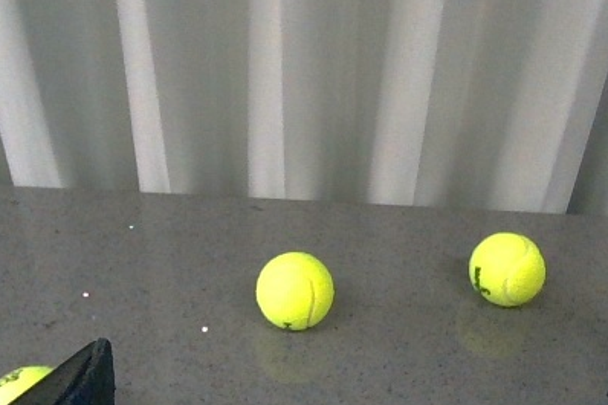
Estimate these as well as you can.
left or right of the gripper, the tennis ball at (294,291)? The tennis ball at (294,291)? left.
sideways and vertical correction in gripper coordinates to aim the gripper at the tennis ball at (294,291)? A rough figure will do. The gripper should go 1 in left and 9 in down.
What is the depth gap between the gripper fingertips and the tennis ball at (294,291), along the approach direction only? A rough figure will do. 13 in in the pointing direction.
